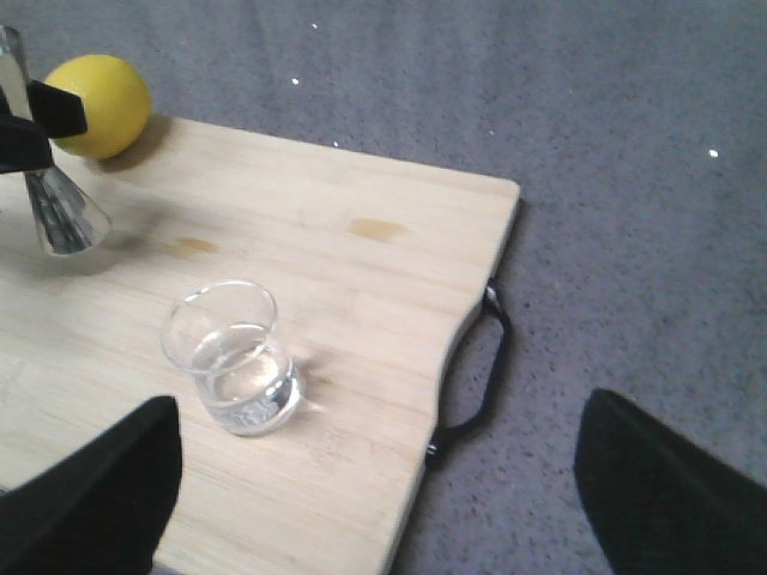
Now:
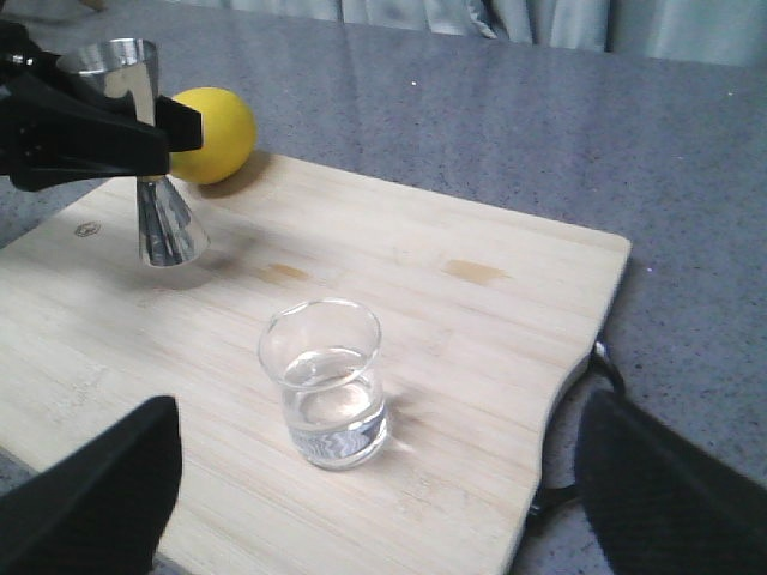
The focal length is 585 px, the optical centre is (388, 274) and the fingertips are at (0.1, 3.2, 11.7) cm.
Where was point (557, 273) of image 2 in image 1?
[453, 224]
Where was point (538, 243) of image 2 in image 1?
[436, 195]
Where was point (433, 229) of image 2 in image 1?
[336, 188]
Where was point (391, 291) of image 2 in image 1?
[298, 256]
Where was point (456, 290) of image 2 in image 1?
[359, 249]
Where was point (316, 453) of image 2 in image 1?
[233, 424]
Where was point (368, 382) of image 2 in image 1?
[275, 352]
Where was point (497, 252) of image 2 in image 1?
[398, 207]
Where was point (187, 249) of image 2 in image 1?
[88, 235]
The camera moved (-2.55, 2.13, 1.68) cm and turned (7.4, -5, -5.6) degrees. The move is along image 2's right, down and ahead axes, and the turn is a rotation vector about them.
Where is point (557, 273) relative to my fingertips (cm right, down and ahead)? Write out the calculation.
Match in image 1: (453, 224)
Lens distortion: small
Corrected for the turn = (453, 224) rotated by (-7.4, 5, 5.6) degrees = (506, 309)
Disparity in x = 506 - 557 = -51 px
Pixels from centre = 506 - 388 = 118 px
Depth = (focal length · move right - pixels from centre · move ahead) / disparity = (585 · (-2.55) - 118 · 1.68) / (-51) = (-1491.75 - 198.24) / (-51) = -1689.99 / (-51) = 33.1 cm
Right of the camera = (x - centre x) · depth / focal length = (557 - 388) · 33.1 / 585 = 9.6 cm
Down from the camera = (y - centre y) · depth / focal length = (273 - 274) · 33.1 / 585 = -0.1 cm
Offset = (right, down, depth) - fingertips = (9.6, -0.1, 33.1) - (0.1, 3.2, 11.7) = (9.5, -3.3, 21.4) cm
Between the fingers? no
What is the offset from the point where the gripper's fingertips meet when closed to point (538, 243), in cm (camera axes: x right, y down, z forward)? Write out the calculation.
Match in image 1: (436, 195)
Lens distortion: small
Corrected for the turn = (436, 195) rotated by (-7.4, 5, 5.6) degrees = (491, 278)
Disparity in x = 491 - 538 = -47 px
Pixels from centre = 491 - 388 = 103 px
Depth = (focal length · move right - pixels from centre · move ahead) / disparity = (585 · (-2.55) - 103 · 1.68) / (-47) = (-1491.75 - 173.04) / (-47) = -1664.79 / (-47) = 35.4 cm
Right of the camera = (x - centre x) · depth / focal length = (538 - 388) · 35.4 / 585 = 9.1 cm
Down from the camera = (y - centre y) · depth / focal length = (243 - 274) · 35.4 / 585 = -1.9 cm
Offset = (right, down, depth) - fingertips = (9.1, -1.9, 35.4) - (0.1, 3.2, 11.7) = (9.0, -5.1, 23.7) cm
Between the fingers? no
